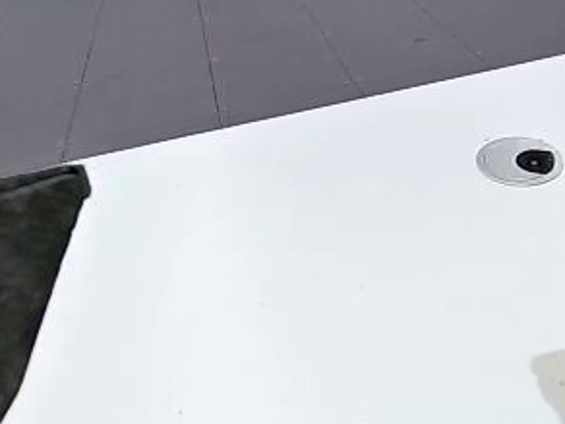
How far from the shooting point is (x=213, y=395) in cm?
30.9

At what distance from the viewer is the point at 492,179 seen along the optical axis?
0.396m

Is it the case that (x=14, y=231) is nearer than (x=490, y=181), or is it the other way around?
(x=14, y=231)

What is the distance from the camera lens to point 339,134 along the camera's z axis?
486 millimetres

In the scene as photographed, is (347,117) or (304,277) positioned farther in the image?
(347,117)

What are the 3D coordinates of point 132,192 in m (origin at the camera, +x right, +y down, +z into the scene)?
(-0.108, -0.016, 0.470)

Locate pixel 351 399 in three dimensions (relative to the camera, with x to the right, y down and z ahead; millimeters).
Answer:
(33, 89, 286)

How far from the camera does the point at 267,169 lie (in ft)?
1.512

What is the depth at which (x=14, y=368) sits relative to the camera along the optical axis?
0.301ft

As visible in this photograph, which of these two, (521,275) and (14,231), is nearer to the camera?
(14,231)

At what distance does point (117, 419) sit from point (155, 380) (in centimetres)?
2.4

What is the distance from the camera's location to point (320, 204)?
41.4 centimetres

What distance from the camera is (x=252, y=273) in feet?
1.221

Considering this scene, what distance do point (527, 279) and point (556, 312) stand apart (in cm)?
2.8

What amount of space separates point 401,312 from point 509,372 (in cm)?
6.8

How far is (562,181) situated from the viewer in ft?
1.245

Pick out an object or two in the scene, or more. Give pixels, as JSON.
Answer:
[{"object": "round cable grommet", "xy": [521, 161]}]

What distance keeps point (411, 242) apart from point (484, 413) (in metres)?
0.125
